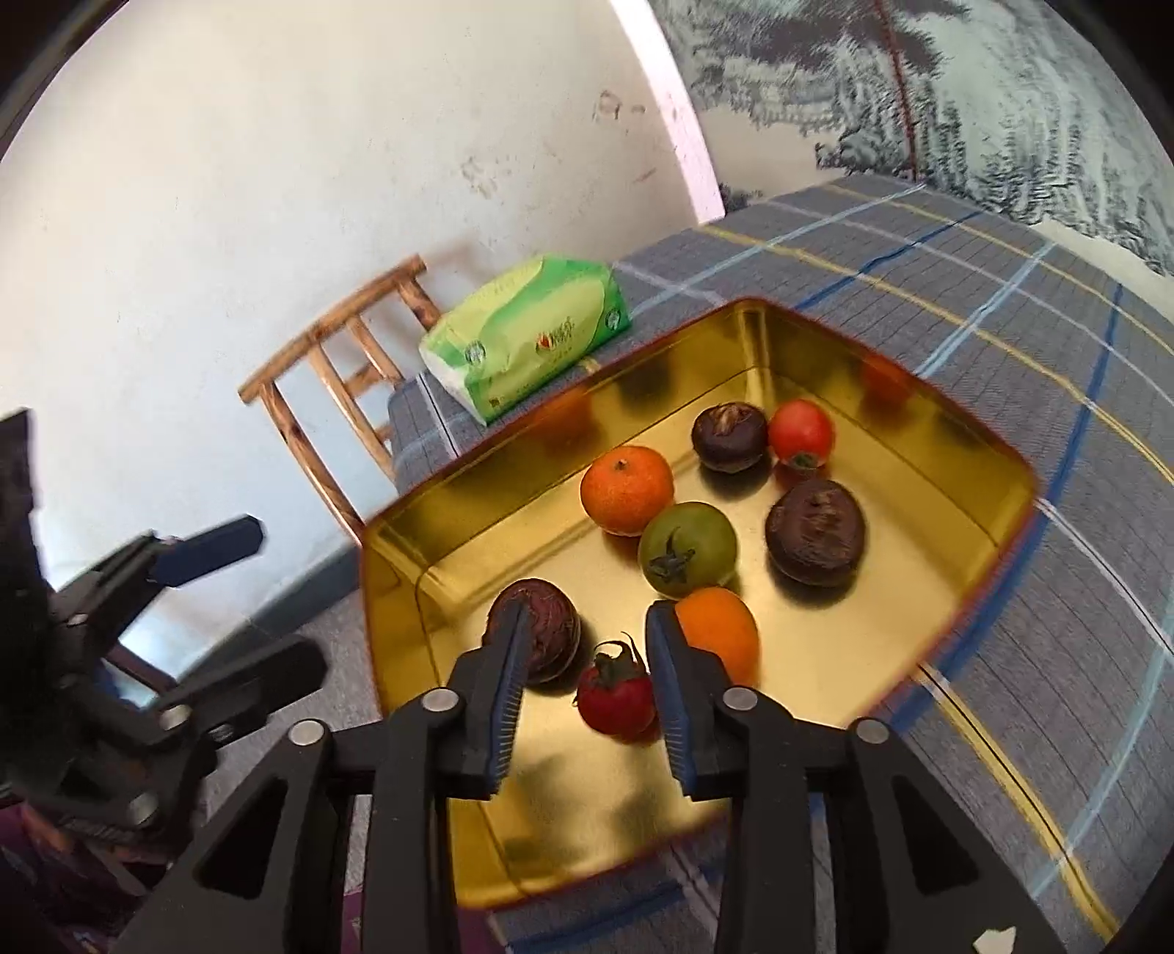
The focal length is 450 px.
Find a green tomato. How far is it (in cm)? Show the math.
Pixel: (690, 541)
Edge pixels: (640, 562), (735, 533)
Size in pixels = sqrt((735 - 640)**2 + (562 - 533)**2) = 99 px
Actual size ~ 3.6 cm
Distance from the camera = focal length * actual size / size in pixels = 450 * 3.6 / 99 = 16.4 cm
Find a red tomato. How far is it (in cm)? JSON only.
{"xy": [800, 435], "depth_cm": 17.3}
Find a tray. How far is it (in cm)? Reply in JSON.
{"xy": [943, 494], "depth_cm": 15.2}
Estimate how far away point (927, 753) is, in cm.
10.2
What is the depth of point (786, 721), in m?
0.07
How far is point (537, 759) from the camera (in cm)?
15.4
